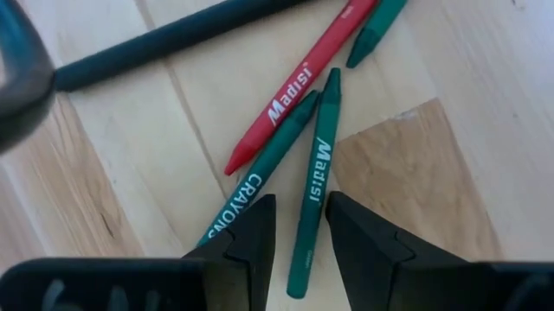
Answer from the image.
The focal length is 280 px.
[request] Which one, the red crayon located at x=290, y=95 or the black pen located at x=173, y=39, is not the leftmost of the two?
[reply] the red crayon
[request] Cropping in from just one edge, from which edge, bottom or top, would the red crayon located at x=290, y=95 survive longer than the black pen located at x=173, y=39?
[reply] top
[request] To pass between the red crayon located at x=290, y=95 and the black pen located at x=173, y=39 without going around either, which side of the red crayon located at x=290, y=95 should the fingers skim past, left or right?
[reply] left
